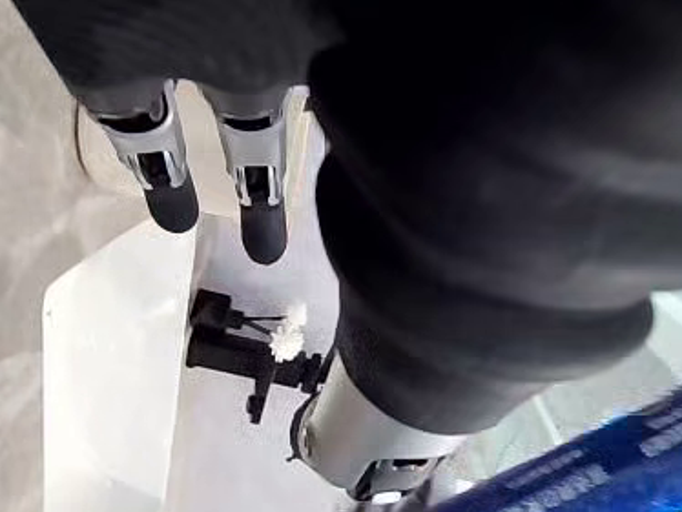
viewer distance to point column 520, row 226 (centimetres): 6.2
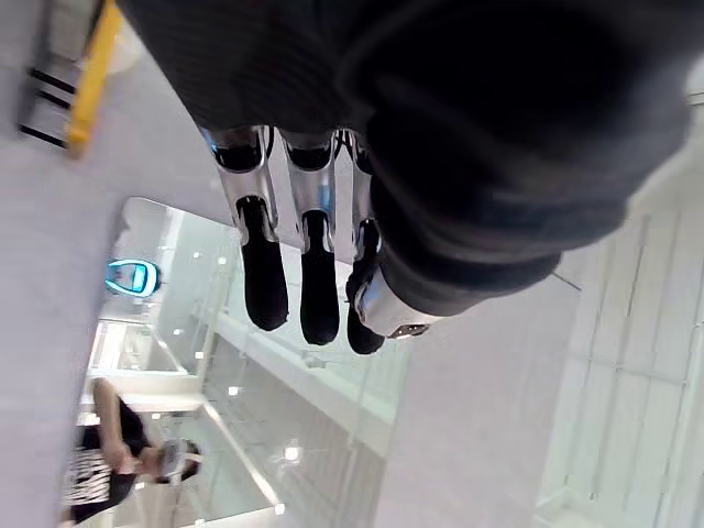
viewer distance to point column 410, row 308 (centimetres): 8.8
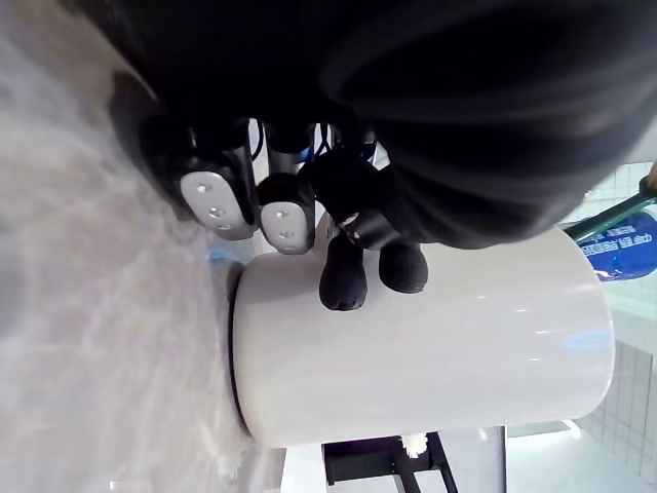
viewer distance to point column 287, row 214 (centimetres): 9.4
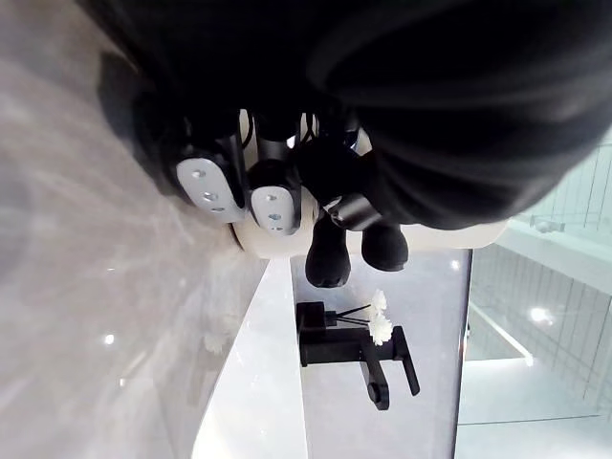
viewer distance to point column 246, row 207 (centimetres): 10.4
